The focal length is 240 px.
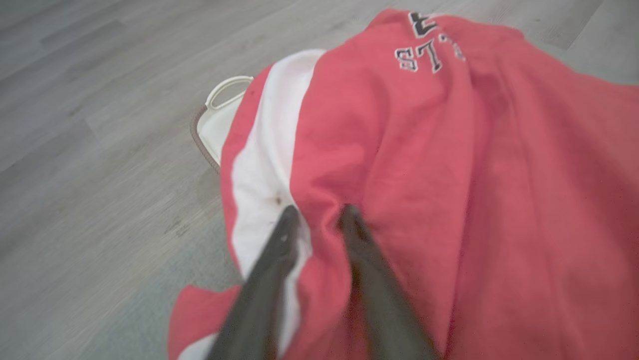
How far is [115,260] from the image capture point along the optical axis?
0.515m

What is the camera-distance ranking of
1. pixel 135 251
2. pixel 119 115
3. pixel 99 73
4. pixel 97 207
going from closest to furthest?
pixel 135 251
pixel 97 207
pixel 119 115
pixel 99 73

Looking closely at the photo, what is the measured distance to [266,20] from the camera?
919 mm

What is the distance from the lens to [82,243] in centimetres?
54.1

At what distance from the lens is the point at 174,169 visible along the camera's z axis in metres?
0.617

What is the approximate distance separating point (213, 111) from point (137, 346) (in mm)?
426

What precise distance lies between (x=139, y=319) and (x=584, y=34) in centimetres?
147.3

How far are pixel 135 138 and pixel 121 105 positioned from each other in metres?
0.192

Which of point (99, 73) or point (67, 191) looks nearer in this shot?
point (67, 191)

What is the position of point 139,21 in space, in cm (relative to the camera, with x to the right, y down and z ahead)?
(-79.9, -75.1, 103.1)

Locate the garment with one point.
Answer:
[449,175]

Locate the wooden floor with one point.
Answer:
[75,125]

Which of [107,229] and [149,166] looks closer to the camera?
[107,229]

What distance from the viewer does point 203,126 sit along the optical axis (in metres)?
0.476

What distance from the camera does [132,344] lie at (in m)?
0.357

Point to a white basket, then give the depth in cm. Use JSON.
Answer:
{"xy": [219, 115], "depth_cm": 50.0}

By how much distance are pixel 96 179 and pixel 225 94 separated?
1.471ft

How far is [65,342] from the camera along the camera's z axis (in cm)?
39.9

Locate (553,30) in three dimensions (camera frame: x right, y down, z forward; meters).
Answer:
(0.783, -0.536, 0.763)

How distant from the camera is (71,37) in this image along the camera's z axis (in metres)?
1.044
